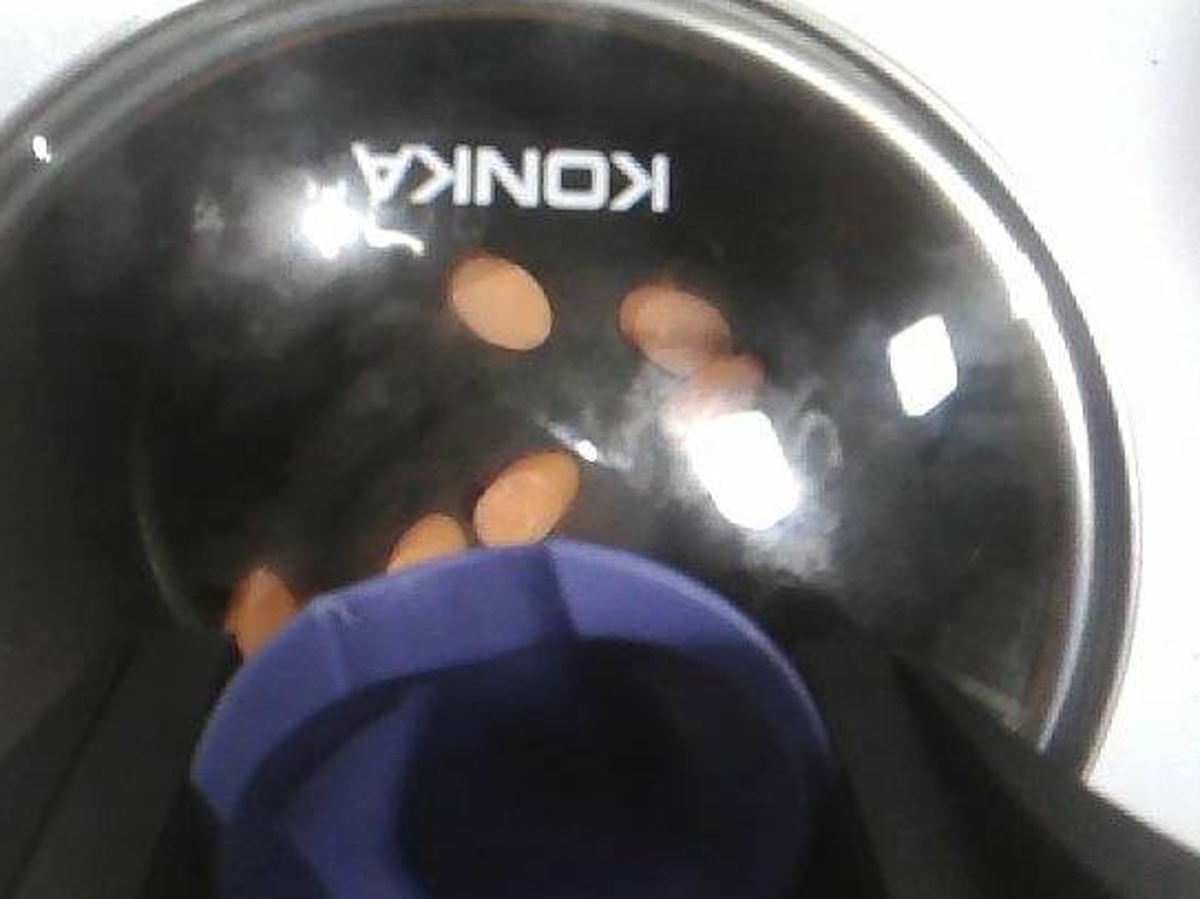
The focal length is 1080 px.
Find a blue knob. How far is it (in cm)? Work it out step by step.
Position in the image: (511, 794)
Edges: (197, 788), (827, 788)
Apparent size = 827 - 197 = 630 px
True size ≈ 5.2 cm
Distance from the camera = focal length * true size / apparent size = 1080 * 5.2 / 630 = 8.9 cm
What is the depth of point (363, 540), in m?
0.250
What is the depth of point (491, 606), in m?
0.088
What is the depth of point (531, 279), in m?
0.231
